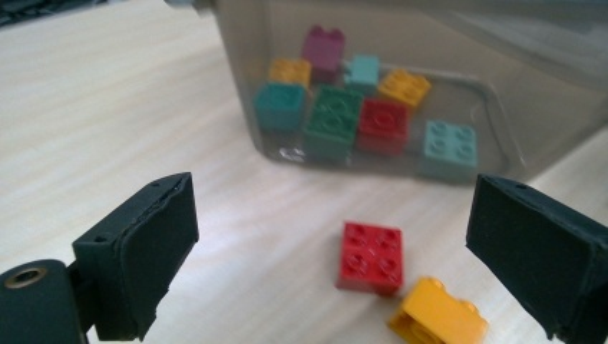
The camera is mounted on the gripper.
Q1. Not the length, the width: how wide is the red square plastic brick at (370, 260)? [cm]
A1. 3.0

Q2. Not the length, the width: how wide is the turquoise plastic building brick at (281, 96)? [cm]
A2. 2.7

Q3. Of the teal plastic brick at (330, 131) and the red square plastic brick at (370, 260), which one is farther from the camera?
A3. teal plastic brick

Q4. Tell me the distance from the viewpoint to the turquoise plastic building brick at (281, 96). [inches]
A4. 6.5

